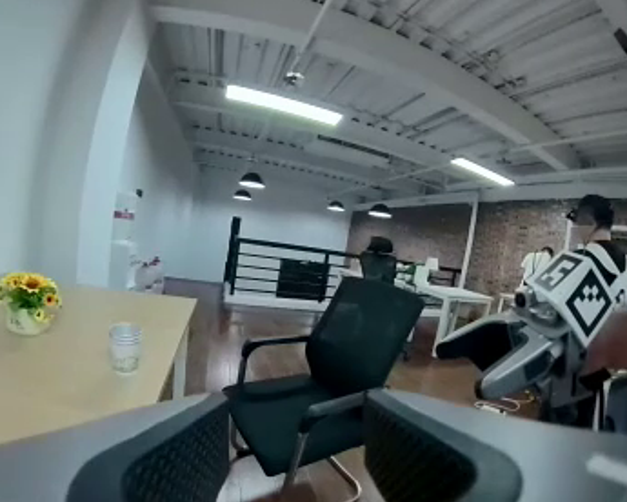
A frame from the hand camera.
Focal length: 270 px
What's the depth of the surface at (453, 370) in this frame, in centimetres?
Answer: ~274.3 cm.
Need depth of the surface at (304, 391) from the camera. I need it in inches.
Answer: ~44.9 in.
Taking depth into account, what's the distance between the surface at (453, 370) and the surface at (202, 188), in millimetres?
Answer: ~4879 mm.
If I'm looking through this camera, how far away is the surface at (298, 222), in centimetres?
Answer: ~537.7 cm.
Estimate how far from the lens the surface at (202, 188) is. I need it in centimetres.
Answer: ~486.2 cm.
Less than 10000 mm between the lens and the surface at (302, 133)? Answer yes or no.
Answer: Yes.
